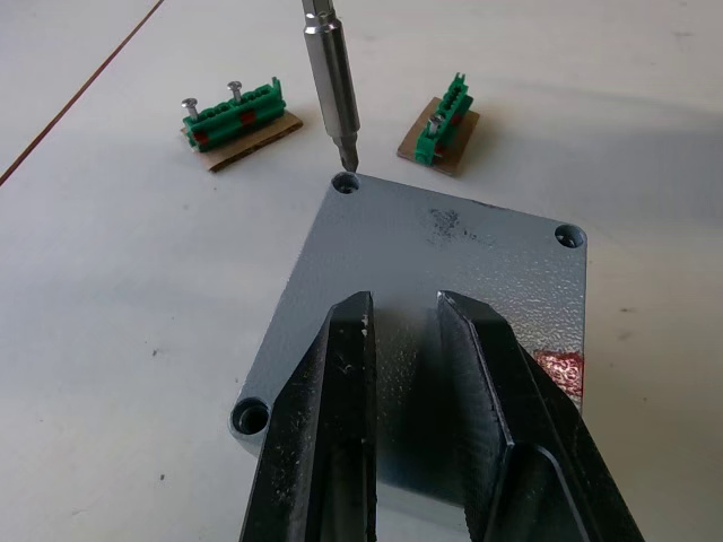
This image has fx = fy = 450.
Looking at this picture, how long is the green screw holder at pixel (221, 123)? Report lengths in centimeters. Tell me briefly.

I'd guess 4.7 centimetres.

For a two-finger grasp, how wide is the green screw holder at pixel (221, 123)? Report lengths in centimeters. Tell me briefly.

Around 1.5 centimetres across.

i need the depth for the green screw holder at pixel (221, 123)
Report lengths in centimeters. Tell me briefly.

That's 19.6 centimetres.

